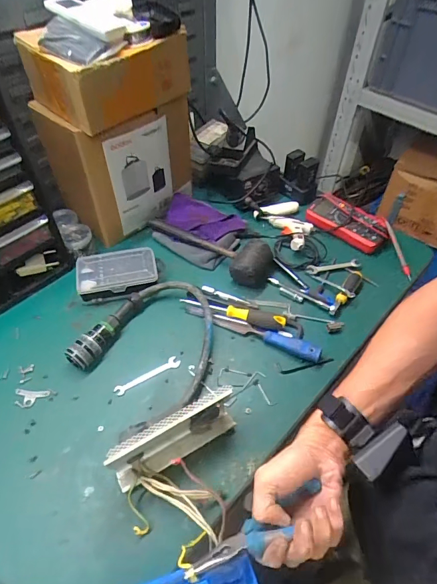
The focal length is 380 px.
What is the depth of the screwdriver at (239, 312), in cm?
75.5
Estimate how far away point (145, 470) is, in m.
0.491
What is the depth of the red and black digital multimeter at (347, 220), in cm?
89.7
